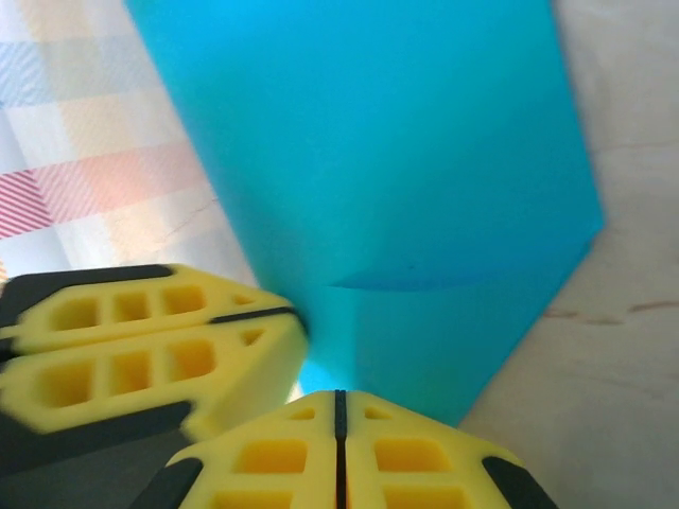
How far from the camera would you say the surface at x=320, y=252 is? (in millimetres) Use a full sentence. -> The camera sees the surface at x=320, y=252 at a depth of 97 mm.
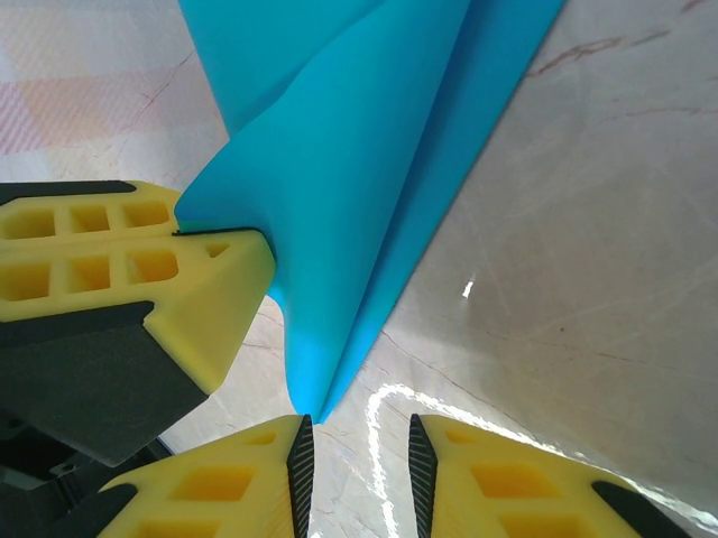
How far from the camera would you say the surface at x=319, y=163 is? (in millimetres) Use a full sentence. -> The camera sees the surface at x=319, y=163 at a depth of 85 mm.
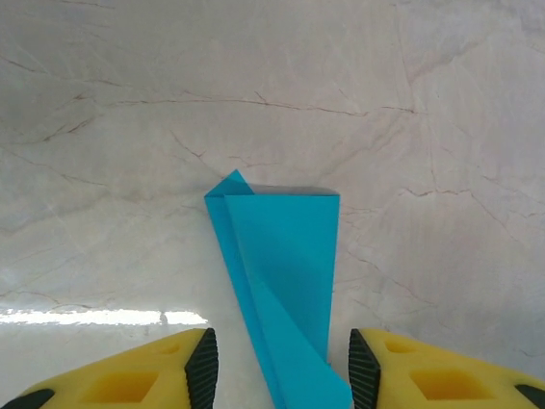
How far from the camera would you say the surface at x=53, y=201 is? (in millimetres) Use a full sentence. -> The camera sees the surface at x=53, y=201 at a depth of 140 mm.
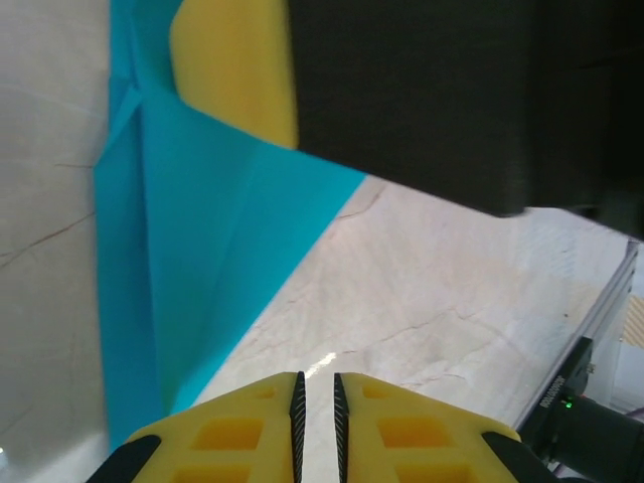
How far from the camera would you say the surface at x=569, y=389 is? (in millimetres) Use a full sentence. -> The camera sees the surface at x=569, y=389 at a depth of 365 mm.
